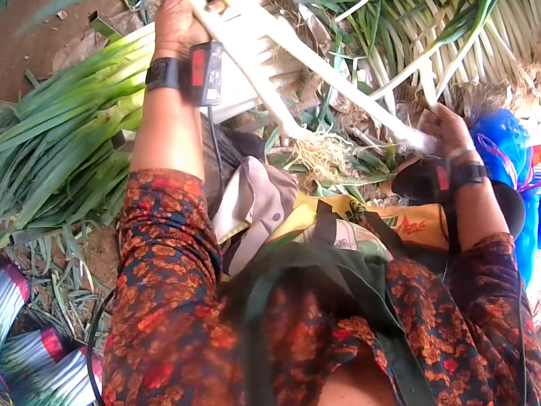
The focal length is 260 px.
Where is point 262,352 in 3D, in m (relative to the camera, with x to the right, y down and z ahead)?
(-0.008, 0.115, 0.175)

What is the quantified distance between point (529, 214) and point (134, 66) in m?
1.12

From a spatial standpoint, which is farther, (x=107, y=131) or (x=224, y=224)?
(x=107, y=131)

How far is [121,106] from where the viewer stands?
37.9 centimetres

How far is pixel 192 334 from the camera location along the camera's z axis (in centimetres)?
16.3

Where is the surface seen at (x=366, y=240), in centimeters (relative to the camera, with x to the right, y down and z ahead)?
(14.1, 5.6, 35.9)

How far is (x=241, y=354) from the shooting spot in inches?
6.78

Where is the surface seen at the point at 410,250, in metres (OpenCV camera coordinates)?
(0.229, 0.080, 0.376)

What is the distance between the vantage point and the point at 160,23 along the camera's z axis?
218mm

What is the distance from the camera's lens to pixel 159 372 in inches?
4.99

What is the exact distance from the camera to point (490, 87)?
0.51m

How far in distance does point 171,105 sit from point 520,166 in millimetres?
897

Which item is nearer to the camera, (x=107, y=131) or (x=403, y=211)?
(x=107, y=131)

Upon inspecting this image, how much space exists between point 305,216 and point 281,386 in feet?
0.90

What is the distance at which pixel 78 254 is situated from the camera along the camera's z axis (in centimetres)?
58.5

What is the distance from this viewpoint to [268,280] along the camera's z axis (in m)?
0.22

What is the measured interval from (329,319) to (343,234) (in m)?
0.19

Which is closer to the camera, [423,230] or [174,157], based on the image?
[174,157]

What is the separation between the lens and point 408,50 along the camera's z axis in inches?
25.29

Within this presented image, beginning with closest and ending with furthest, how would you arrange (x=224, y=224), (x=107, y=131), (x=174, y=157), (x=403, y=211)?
1. (x=174, y=157)
2. (x=224, y=224)
3. (x=107, y=131)
4. (x=403, y=211)

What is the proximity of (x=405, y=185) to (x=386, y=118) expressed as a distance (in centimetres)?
36.6

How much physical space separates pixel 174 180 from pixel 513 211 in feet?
1.70

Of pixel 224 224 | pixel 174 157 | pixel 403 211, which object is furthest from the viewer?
pixel 403 211
